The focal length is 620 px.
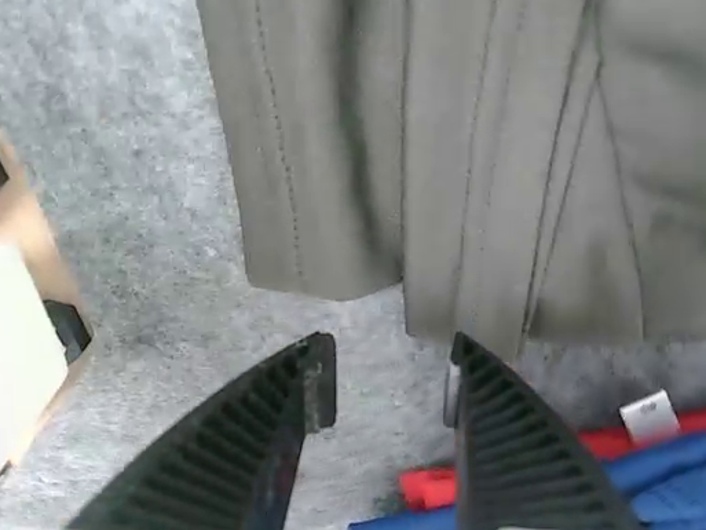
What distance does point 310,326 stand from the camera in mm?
189

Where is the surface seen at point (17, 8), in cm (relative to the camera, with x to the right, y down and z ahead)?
(-8.0, -6.1, 15.0)

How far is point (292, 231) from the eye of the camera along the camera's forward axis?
0.175m

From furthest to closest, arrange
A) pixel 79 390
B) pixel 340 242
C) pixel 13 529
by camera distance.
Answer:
pixel 13 529 > pixel 79 390 > pixel 340 242

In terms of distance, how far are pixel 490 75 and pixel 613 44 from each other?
30 millimetres

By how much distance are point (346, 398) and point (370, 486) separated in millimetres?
40

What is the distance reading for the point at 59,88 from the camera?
159mm

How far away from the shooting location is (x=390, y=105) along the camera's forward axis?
0.518 ft

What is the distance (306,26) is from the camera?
5.90 inches

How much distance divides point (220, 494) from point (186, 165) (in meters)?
0.102

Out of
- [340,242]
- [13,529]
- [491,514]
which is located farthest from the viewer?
[13,529]

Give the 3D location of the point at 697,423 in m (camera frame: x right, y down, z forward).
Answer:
(0.106, 0.049, 0.188)

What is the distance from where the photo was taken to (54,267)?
0.182 meters

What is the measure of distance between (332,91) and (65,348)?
11.1 centimetres

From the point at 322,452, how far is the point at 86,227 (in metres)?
0.104

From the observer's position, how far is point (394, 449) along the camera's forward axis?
21.1 cm

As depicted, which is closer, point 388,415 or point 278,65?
point 278,65

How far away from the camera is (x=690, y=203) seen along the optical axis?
0.551 ft

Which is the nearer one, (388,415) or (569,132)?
(569,132)

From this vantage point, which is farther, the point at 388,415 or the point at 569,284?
the point at 388,415

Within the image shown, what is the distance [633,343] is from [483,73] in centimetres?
9.7

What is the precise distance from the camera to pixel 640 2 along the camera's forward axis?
0.145 meters

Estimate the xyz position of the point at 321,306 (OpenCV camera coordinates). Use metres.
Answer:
(-0.009, 0.012, 0.186)
